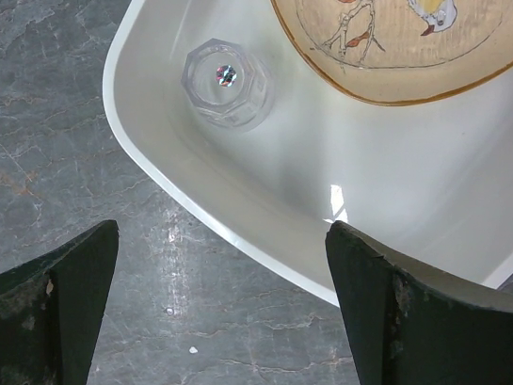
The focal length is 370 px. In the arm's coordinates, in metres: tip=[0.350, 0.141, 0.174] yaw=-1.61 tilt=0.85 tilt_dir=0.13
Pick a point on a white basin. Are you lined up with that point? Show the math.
White basin: at (429, 177)
Where the gripper would land if lowered vertically: (256, 198)
Error right in the image ≈ 0.132 m
Error up in the image ≈ 0.015 m
Image right, in the arm's axes = (cos(yaw), sin(yaw)) = (cos(-1.61), sin(-1.61)) = (-0.039, -0.999)
Image up, in the arm's axes = (-sin(yaw), cos(yaw)) = (0.999, -0.039)
Move = error right * image right + error up * image up = 0.132 * (-0.039, -0.999) + 0.015 * (0.999, -0.039) = (0.010, -0.132) m
Goal = tip + move = (0.350, 0.141) + (0.010, -0.132) = (0.360, 0.009) m
Length of the move = sqrt(0.010^2 + (-0.132)^2) = 0.132 m
Lined up (within 0.02 m)? 0.132 >= 0.02, so no
